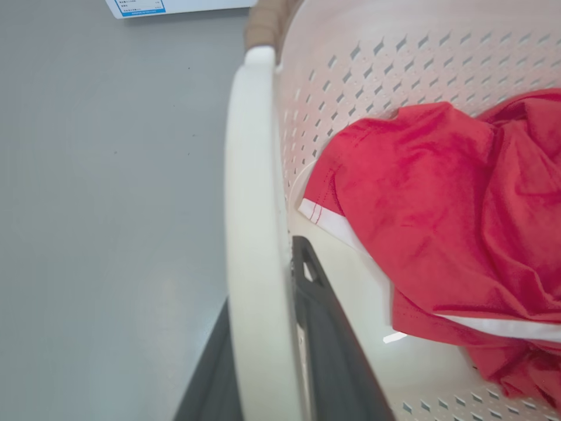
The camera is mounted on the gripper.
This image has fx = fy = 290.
I need the actual distance from the spot at pixel [9, 330] to the spot at pixel [35, 27], not the on-screen one. (in cm) -> 23.6 centimetres
What's the z-distance of the spot at pixel [186, 332] from the camera, in cm? -> 20.2 centimetres
what depth is the spot at pixel [9, 330] at
(in cm) -> 18.9 centimetres
The spot at pixel [10, 37] vs the spot at pixel [492, 42], which is nearer the lens? -> the spot at pixel [492, 42]
